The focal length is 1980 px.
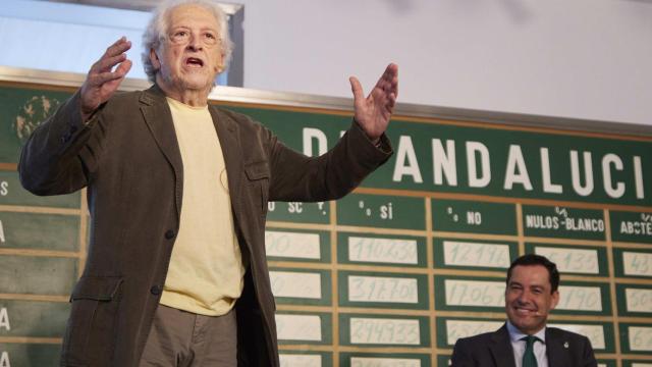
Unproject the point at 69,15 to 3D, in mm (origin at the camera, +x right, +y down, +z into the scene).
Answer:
(-1060, -693, 8211)

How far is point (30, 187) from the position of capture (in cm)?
403

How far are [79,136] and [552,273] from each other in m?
4.12

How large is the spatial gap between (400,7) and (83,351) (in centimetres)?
527

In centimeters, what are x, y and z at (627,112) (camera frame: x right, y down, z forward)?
(142, -33, 937)

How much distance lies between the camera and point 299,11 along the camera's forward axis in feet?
28.1

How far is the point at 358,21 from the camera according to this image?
345 inches

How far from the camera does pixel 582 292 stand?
8437 millimetres

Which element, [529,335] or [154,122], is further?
[529,335]

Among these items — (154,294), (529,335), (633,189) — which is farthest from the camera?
(633,189)

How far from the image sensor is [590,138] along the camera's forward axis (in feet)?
29.0

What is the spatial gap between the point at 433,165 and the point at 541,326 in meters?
1.07

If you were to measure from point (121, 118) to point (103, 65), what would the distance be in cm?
49

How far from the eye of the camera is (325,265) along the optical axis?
777 centimetres

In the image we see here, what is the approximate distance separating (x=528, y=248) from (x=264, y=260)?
428 cm

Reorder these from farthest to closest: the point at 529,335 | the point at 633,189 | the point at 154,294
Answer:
the point at 633,189, the point at 529,335, the point at 154,294

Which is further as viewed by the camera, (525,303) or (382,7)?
(382,7)

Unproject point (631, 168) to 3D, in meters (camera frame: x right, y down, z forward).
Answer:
(1.37, -0.07, 8.91)

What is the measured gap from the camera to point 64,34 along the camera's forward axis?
814cm

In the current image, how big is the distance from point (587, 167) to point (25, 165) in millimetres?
5088

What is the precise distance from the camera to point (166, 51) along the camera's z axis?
4.60 m

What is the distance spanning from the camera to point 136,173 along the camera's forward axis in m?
4.10
